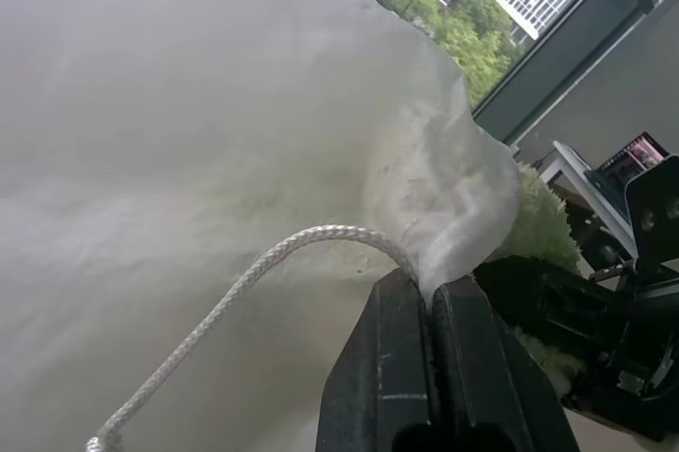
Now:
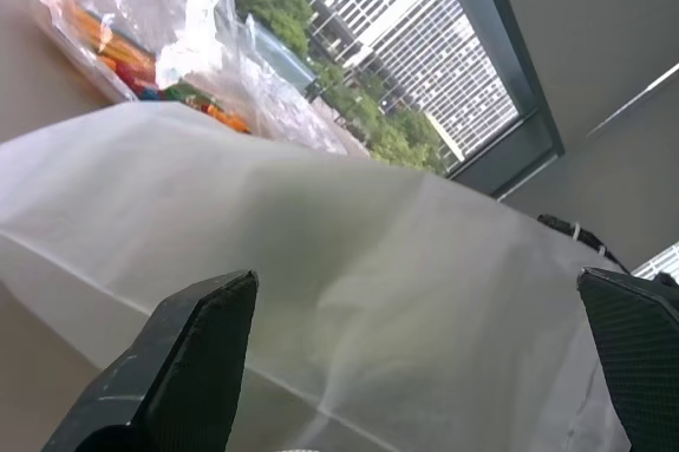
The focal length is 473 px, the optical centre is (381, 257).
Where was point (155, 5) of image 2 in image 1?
out of view
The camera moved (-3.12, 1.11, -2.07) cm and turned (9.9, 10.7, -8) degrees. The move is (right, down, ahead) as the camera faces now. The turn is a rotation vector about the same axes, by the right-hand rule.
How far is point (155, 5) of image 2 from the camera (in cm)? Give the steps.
Match in image 1: out of view, so can't triangulate
Depth ≈ 31.5 cm
